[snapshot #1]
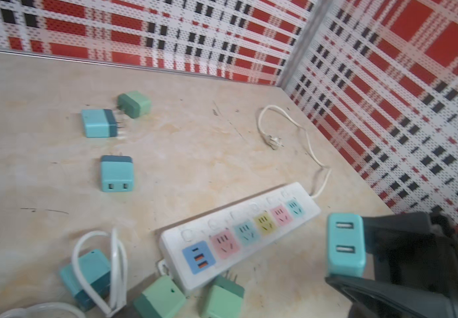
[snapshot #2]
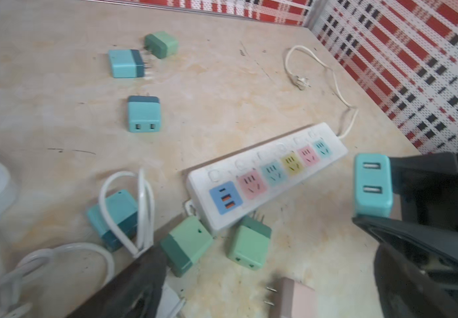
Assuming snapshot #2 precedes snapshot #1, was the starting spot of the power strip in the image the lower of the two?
No.

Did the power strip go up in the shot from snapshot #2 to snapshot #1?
No.

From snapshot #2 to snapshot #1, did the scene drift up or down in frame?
Down.

